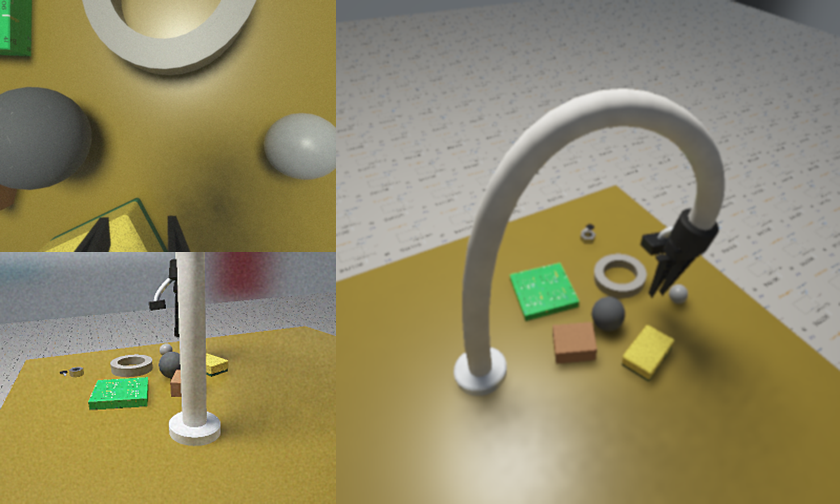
Input: If you stretched a string from the point at (x=79, y=188) straight to the ball at (x=41, y=138), how long would it be in millimeters?
Output: 79 mm
Input: Tell me how far into the scene the point at (x=71, y=72) sits, measured from the camera. I need it in millimeters.
Output: 162 mm
Input: Out of the point at (x=173, y=100) and the ball at (x=41, y=138), which one is the farther away?
Output: The point at (x=173, y=100)
Input: Quick check: how far is the point at (x=311, y=157) from the point at (x=173, y=100) in millimeters?
Output: 92 mm
Input: closest to cam between the point at (x=79, y=188) and the point at (x=331, y=109)?
Output: The point at (x=331, y=109)
